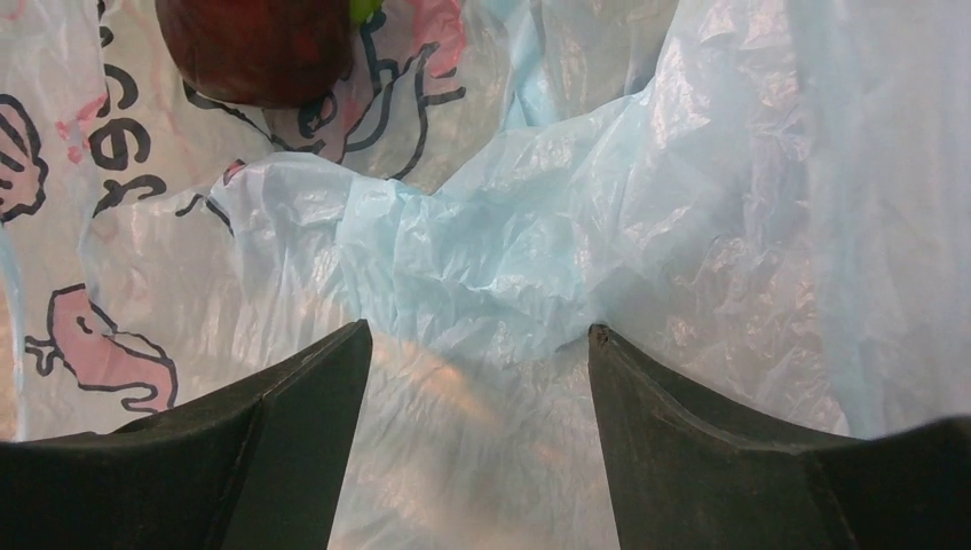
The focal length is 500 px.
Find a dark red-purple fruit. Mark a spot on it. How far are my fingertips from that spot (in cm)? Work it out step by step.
Where the fingertips would meet: pixel (475, 335), depth ~ 14.9 cm
Dark red-purple fruit: pixel (253, 46), depth ~ 17.9 cm
Ahead = object depth - fingertip depth = 17.9 - 14.9 = 3.0 cm
Right of the fingertips ~ -8.2 cm
Down from the fingertips ~ -10.1 cm
Total distance = sqrt(ahead**2 + right**2 + down**2) = sqrt(3.0**2 + (-8.2)**2 + (-10.1)**2) = 13.4 cm
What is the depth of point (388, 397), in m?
0.19
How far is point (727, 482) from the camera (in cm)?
6.1
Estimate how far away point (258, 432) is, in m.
0.08
